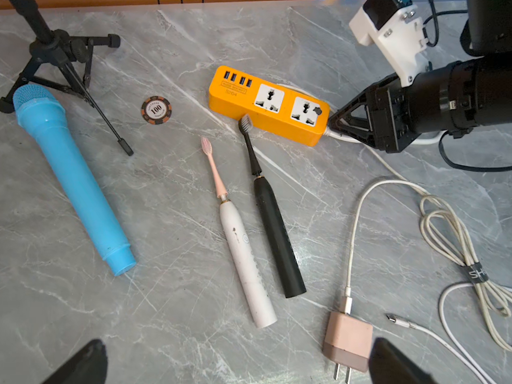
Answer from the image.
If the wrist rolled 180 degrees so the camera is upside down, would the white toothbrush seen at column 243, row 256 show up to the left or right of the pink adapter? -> right
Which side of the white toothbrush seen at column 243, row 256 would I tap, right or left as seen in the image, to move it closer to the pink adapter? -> left
